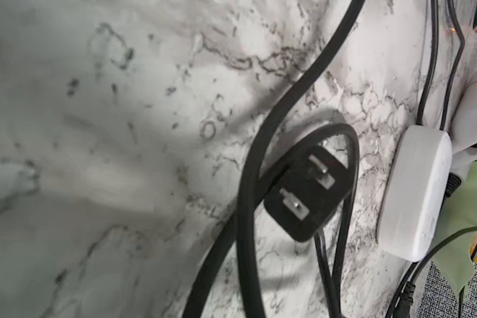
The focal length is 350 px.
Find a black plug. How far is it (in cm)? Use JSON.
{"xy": [311, 188], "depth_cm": 11.3}
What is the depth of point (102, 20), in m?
0.064
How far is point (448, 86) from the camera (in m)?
0.391
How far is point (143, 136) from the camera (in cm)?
7.7
